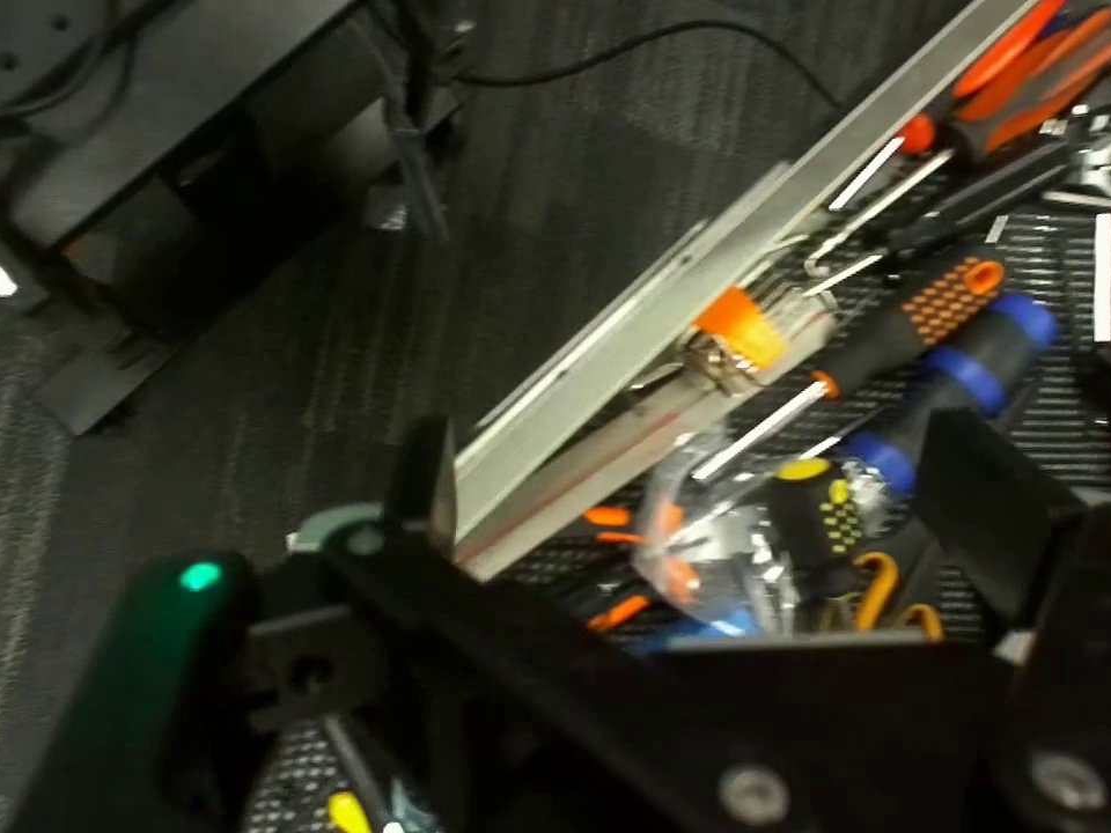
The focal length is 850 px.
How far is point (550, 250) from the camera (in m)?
1.045
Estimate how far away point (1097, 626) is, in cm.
8.3
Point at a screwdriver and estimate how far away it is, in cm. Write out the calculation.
Pixel: (942, 296)
Opposite edges: (751, 447), (997, 251)
Size in the image = sqrt((997 - 751)^2 + (447 - 251)^2) = 315 px
Real size ≈ 16.0 cm
Depth = focal length * real size / size in the image = 850 * 16.0 / 315 = 43.2 cm
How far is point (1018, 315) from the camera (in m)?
0.416
